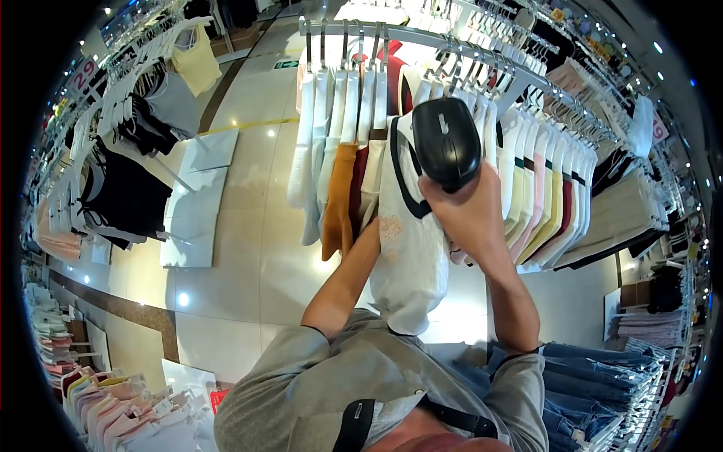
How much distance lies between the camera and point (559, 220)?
15.28 inches

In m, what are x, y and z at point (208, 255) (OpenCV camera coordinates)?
(-1.272, 0.099, 1.460)

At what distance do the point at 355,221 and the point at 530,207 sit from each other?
35.3 centimetres

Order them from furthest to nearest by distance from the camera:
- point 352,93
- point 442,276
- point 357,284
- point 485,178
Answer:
point 357,284, point 352,93, point 442,276, point 485,178

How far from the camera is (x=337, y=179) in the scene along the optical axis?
34.5 cm

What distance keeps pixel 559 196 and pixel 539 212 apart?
0.073 meters

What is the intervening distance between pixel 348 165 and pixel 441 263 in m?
0.209

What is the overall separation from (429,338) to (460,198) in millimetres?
1560

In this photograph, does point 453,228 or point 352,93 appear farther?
point 352,93

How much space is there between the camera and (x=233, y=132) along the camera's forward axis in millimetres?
1758

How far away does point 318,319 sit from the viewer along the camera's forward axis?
0.395m

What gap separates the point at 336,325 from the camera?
0.404 meters

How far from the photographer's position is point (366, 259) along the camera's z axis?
0.431 meters

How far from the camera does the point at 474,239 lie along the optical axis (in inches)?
8.24

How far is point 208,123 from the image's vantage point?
1.839 meters

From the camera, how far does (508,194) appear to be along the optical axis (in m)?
0.373

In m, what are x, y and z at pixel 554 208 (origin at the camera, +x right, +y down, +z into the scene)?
(0.395, -0.075, 0.387)

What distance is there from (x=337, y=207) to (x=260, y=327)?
1461 mm

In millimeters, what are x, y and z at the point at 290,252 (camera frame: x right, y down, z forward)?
(-578, 68, 1550)

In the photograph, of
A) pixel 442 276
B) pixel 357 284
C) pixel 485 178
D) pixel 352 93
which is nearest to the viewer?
pixel 485 178

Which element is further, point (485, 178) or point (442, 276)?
point (442, 276)

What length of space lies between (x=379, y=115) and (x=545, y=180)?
1.202ft
